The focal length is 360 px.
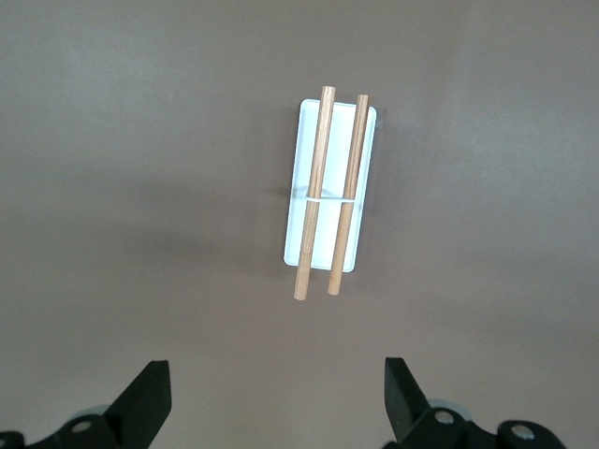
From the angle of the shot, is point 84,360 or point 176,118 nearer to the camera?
point 176,118

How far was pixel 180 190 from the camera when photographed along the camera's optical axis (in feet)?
1.76

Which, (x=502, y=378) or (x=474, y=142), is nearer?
(x=474, y=142)

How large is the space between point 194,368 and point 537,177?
600mm

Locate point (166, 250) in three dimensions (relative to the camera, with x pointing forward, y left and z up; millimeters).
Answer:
(555, 209, -33)

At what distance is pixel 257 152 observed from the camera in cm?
52.2

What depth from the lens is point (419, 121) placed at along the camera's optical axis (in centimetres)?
50.4

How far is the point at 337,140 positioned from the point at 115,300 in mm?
426

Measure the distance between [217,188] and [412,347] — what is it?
388mm

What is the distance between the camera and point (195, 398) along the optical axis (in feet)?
1.98

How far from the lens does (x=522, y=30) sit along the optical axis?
1.562ft

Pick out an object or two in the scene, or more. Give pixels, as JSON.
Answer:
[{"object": "rack", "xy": [329, 192]}]

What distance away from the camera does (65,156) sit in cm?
53.4

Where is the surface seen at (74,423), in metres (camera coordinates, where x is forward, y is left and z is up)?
(0.104, 0.066, -0.056)

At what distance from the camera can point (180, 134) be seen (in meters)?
0.52

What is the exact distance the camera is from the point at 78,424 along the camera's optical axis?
0.10 meters

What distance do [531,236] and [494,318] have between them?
0.14 meters

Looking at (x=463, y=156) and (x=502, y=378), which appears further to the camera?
(x=502, y=378)
